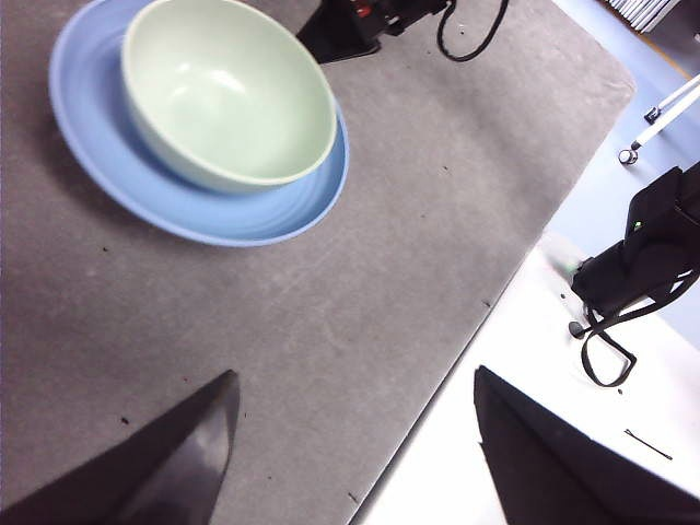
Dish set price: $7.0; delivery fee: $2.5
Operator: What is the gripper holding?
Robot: Nothing; its jaws are empty.
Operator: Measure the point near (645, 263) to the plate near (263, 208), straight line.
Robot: About 34.5 centimeters
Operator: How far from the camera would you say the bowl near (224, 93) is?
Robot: About 44.2 centimeters
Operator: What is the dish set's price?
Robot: The dish set costs $7.0.
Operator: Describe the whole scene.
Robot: A pale green bowl sits on a blue plate on a grey surface with small dark specks. Black gripper jaws reach in from the bottom edge, and other black equipment with cables is visible at the top and right. A white surface and a pale blue floor with a caster wheel can be seen on the right.
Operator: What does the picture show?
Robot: It shows a light green bowl resting on a blue plate on a grey surface, seen from above a pair of open black gripper jaws.
